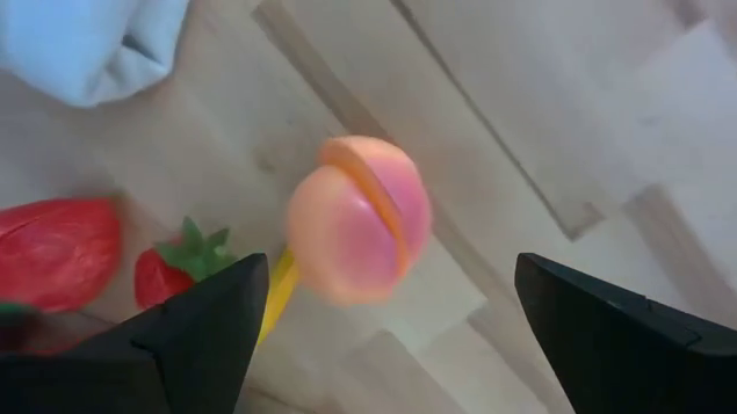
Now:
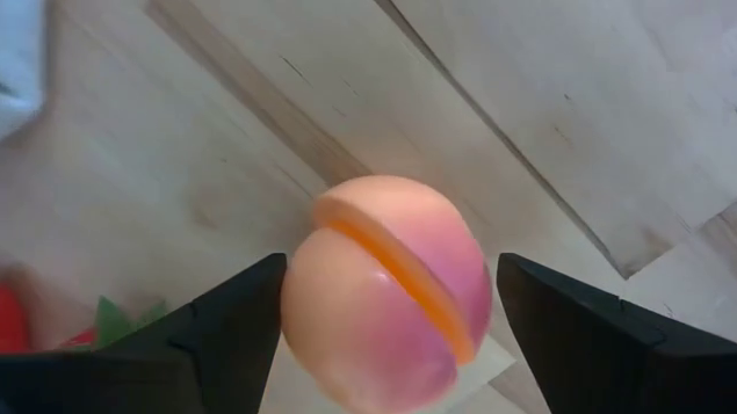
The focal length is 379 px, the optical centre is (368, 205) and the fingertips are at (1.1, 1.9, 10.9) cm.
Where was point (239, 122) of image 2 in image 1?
[302, 95]
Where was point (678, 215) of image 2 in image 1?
[608, 194]
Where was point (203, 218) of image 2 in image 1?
[264, 165]
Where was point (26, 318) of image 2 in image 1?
[118, 227]
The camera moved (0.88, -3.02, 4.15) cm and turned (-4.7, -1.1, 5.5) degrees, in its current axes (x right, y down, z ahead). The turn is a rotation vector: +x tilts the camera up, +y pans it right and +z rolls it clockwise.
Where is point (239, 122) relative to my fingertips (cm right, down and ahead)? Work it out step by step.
In image 1: (302, 95)
Lens distortion: small
Corrected for the turn = (302, 95) rotated by (4.7, 1.1, -5.5) degrees = (296, 68)
Disparity in x = 296 - 239 = 57 px
Pixels from centre = 296 - 368 = -72 px
Depth = (focal length * move right - pixels from centre * move ahead) / disparity = (379 * 0.88 - (-72) * 4.15) / 57 = (333.52 - (-298.8)) / 57 = 632.32 / 57 = 11.1 cm
Right of the camera = (x - centre x) * depth / focal length = (239 - 368) * 11.1 / 379 = -3.8 cm
Down from the camera = (y - centre y) * depth / focal length = (122 - 205) * 11.1 / 379 = -2.4 cm
From the fingertips = (right, down, depth) - fingertips = (-3.8, -2.4, 11.1) - (1.1, 1.9, 10.9) = (-4.9, -4.3, 0.2) cm
Would closing now pinch that exact spot? no
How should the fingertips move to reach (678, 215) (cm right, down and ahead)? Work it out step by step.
In image 1: (608, 194)
Lens distortion: small
Corrected for the turn = (608, 194) rotated by (4.7, 1.1, -5.5) degrees = (617, 139)
Disparity in y = 139 - 215 = -76 px
Pixels from centre = 139 - 205 = -66 px
Depth = (focal length * move down - pixels from centre * move ahead) / disparity = (379 * (-3.02) - (-66) * 4.15) / (-76) = (-1144.58 - (-273.9)) / (-76) = -870.68 / (-76) = 11.5 cm
Right of the camera ≈ 9.6 cm
Down from the camera ≈ 0.3 cm
From the fingertips = (right, down, depth) - fingertips = (9.6, 0.3, 11.5) - (1.1, 1.9, 10.9) = (8.5, -1.6, 0.6) cm
Would closing now pinch that exact spot? no
